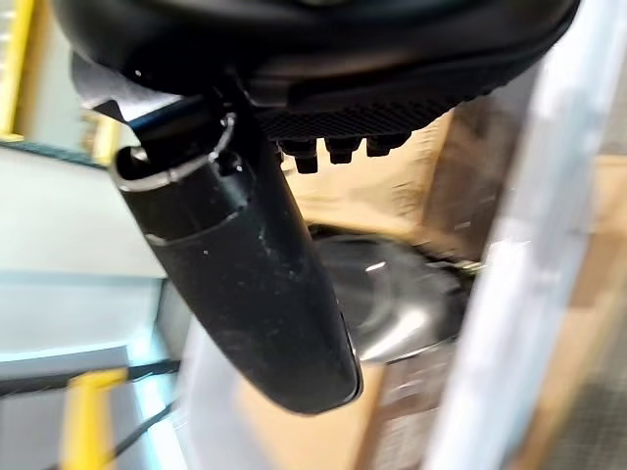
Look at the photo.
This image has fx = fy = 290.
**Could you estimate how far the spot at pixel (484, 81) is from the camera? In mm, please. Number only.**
52

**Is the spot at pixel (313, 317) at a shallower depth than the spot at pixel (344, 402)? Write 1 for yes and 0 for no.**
1

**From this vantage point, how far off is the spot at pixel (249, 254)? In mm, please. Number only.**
63

